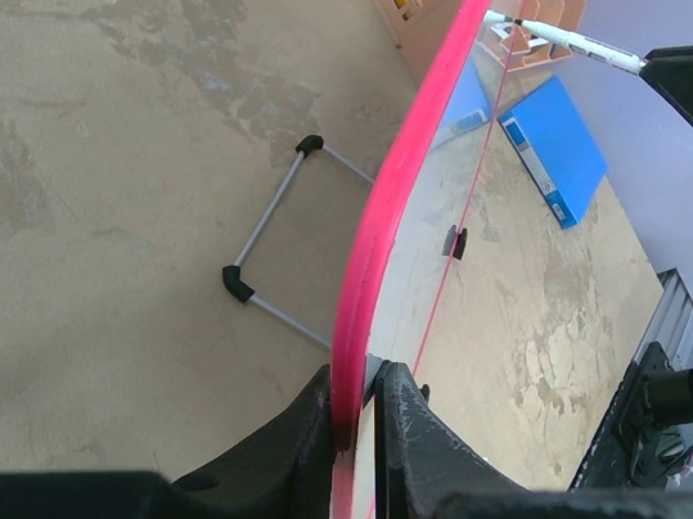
**Question:** Estimate the distance from the camera to point [39, 319].
[a] 0.432 meters
[b] 0.976 meters
[c] 0.288 meters
[d] 0.649 meters
**Answer:** [c]

**Question:** Estimate the distance from the camera to point [61, 212].
[a] 0.162 meters
[b] 1.160 meters
[c] 0.312 meters
[d] 0.601 meters
**Answer:** [c]

**Question:** Estimate the distance from the camera to point [243, 496].
[a] 0.118 meters
[b] 0.068 meters
**Answer:** [b]

